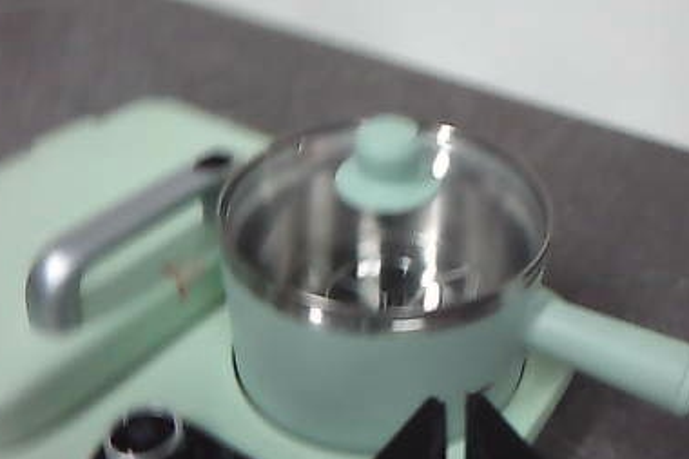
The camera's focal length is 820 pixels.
range to the steamer at [376, 347] from gripper tips	21.7 centimeters
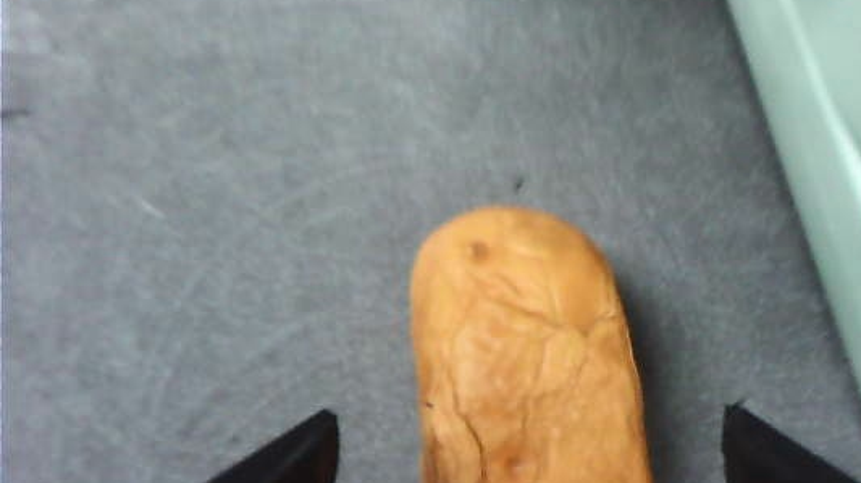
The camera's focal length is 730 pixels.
range to the potato at [530, 420] from gripper tips	2.1 centimeters
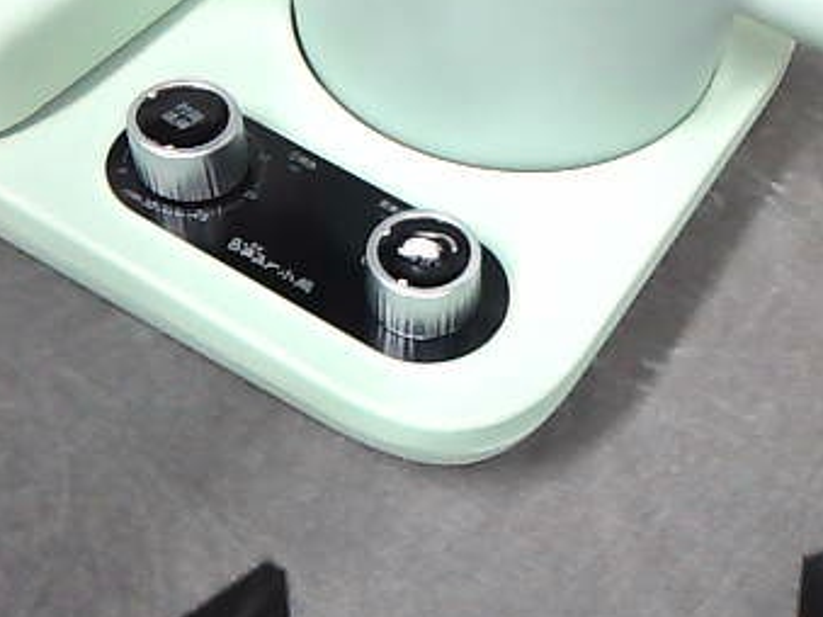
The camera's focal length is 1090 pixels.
range to the steamer at [520, 32] from gripper tips	22.0 centimeters
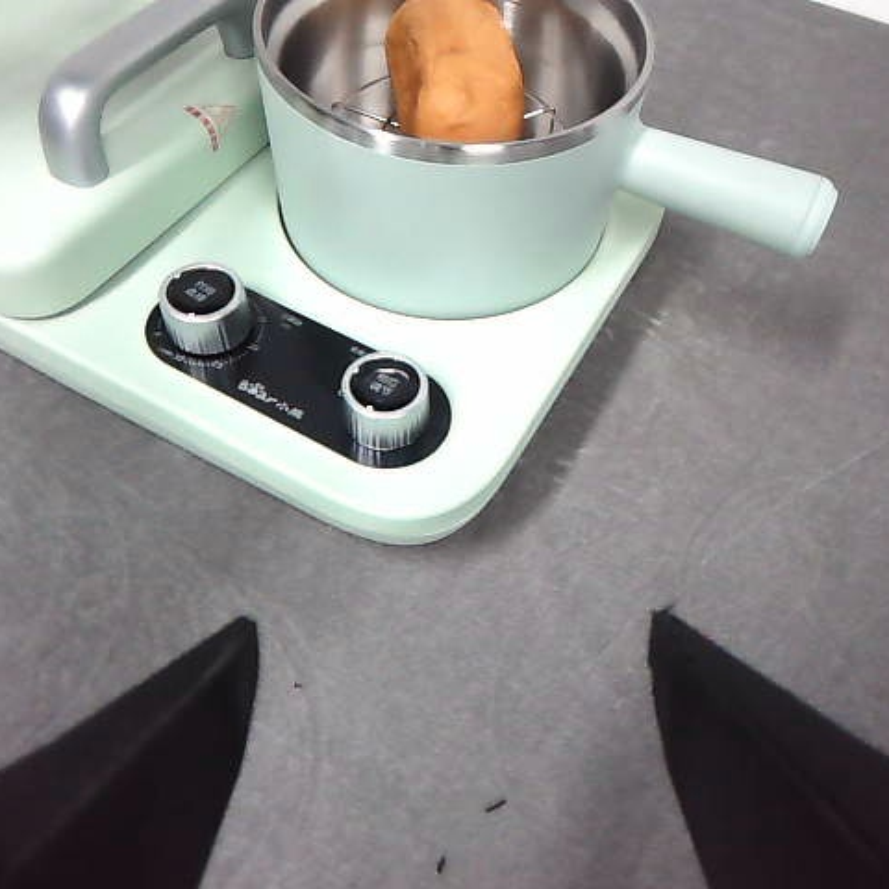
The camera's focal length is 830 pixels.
range to the orange-brown potato at [454, 69] from gripper tips	26.5 centimeters
